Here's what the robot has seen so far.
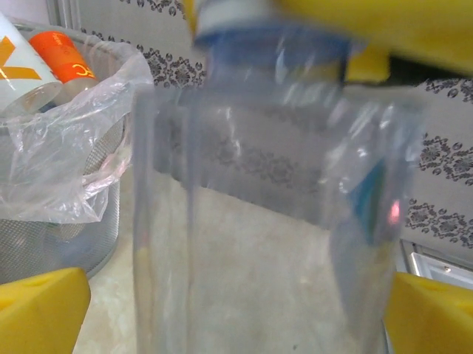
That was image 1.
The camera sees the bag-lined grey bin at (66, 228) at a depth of 33.1 cm.
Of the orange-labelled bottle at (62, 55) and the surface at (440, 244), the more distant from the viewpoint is the surface at (440, 244).
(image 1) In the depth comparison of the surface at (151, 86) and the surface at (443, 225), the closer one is the surface at (151, 86).
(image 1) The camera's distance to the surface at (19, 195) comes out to 23.4 cm.
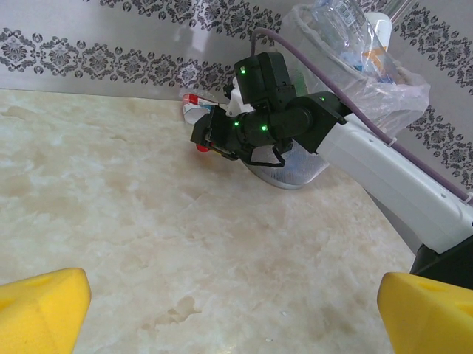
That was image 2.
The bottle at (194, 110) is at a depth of 60.1 cm.
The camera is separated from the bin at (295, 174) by 59.5 cm.
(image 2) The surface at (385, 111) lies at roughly 43.0 cm from the camera.
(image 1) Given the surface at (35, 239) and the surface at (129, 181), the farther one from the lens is the surface at (129, 181).
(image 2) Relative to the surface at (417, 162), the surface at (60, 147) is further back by 12.1 cm.
